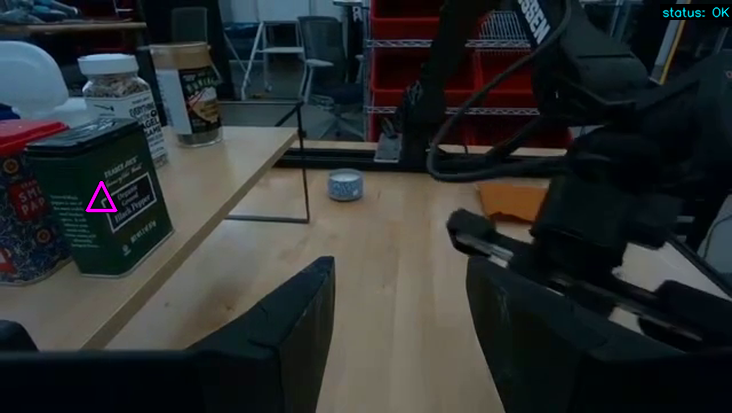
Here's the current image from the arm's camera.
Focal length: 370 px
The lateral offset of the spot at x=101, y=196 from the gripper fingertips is 15.9 cm left.
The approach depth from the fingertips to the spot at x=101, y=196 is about 9.8 cm.
